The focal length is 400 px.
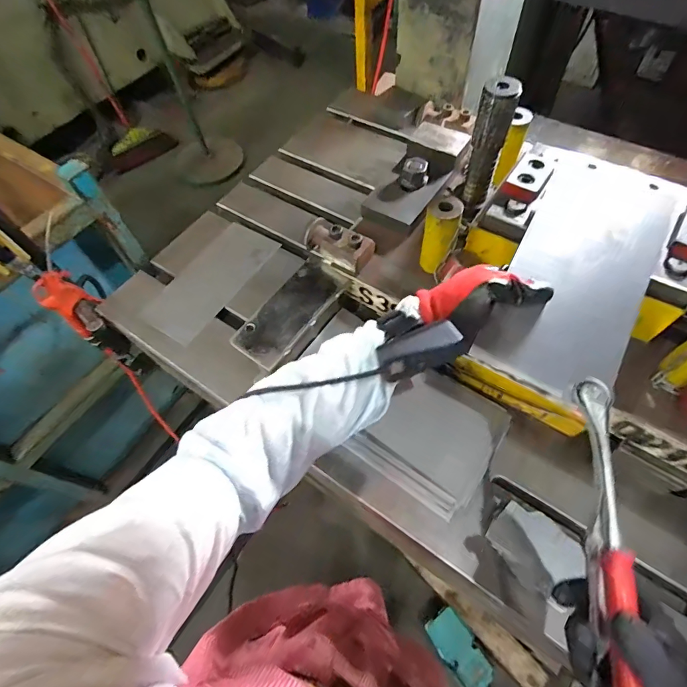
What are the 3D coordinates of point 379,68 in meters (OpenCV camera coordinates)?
(0.098, -0.746, 1.091)

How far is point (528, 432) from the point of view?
0.55 m

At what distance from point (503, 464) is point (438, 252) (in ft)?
0.99

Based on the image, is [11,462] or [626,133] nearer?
[11,462]

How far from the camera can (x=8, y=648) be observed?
6.49 inches

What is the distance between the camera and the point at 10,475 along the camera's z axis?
100.6cm

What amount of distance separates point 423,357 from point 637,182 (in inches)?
14.73

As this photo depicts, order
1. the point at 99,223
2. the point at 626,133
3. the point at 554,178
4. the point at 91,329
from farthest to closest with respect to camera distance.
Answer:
the point at 626,133 > the point at 99,223 > the point at 91,329 > the point at 554,178

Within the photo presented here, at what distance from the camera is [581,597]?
0.991 feet

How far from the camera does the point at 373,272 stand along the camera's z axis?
1.757 ft

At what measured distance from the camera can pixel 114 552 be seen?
0.22 m

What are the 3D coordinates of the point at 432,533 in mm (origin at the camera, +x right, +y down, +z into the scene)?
(111, 238, 503)

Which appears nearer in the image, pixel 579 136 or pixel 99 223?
pixel 99 223

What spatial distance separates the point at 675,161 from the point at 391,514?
4.264 feet

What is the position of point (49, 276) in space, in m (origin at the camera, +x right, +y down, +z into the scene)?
(-0.472, -0.107, 0.644)

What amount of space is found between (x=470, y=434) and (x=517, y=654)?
0.97m

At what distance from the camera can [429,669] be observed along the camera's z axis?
0.63 m

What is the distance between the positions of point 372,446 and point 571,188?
1.275 feet

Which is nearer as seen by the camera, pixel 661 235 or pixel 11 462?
pixel 661 235

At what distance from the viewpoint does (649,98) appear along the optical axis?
2087 mm

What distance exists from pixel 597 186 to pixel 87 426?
130.9 cm

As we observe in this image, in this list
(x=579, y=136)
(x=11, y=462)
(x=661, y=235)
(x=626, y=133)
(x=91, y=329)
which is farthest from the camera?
(x=626, y=133)

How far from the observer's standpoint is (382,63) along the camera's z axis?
3.565 ft
